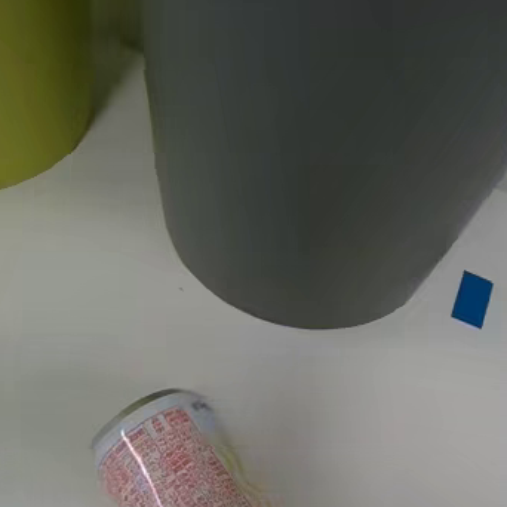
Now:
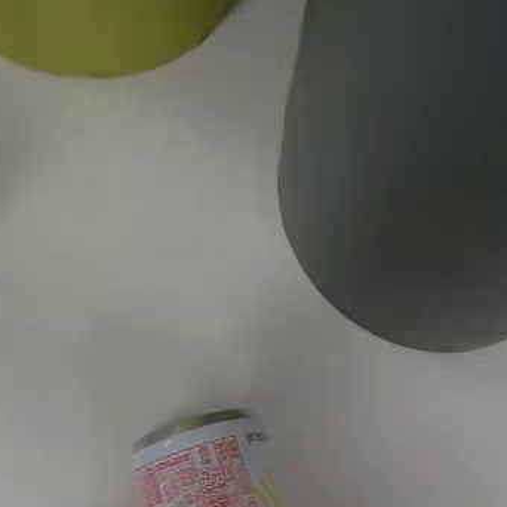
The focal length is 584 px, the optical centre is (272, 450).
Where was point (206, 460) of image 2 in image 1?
[160, 428]
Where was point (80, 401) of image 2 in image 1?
[37, 443]
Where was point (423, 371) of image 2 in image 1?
[341, 346]
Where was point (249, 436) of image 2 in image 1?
[194, 406]
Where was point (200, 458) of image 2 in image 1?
[154, 429]
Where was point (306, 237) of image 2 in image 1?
[203, 259]
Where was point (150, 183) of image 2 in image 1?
[58, 256]
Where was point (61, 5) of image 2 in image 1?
out of view
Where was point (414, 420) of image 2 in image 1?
[347, 386]
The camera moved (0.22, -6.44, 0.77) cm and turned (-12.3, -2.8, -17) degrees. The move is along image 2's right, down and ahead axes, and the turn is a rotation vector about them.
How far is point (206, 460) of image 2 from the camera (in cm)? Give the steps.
Same point in image 1: (160, 428)
Lens distortion: small
Without the rotation = (160, 428) rotated by (12.3, 2.8, 17) degrees = (216, 273)
Disparity in y = 273 - 460 = -187 px
Pixels from centre = 273 - 450 = -177 px
Depth = (focal length * move down - pixels from centre * move ahead) / disparity = (584 * (-6.44) - (-177) * 0.77) / (-187) = (-3760.96 - (-136.29)) / (-187) = -3624.67 / (-187) = 19.4 cm
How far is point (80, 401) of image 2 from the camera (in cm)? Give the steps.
Same point in image 1: (37, 443)
Lens distortion: small
Without the rotation = (37, 443) rotated by (12.3, 2.8, 17) degrees = (92, 252)
Disparity in y = 252 - 401 = -149 px
Pixels from centre = 252 - 450 = -198 px
Depth = (focal length * move down - pixels from centre * move ahead) / disparity = (584 * (-6.44) - (-198) * 0.77) / (-149) = (-3760.96 - (-152.46)) / (-149) = -3608.5 / (-149) = 24.2 cm
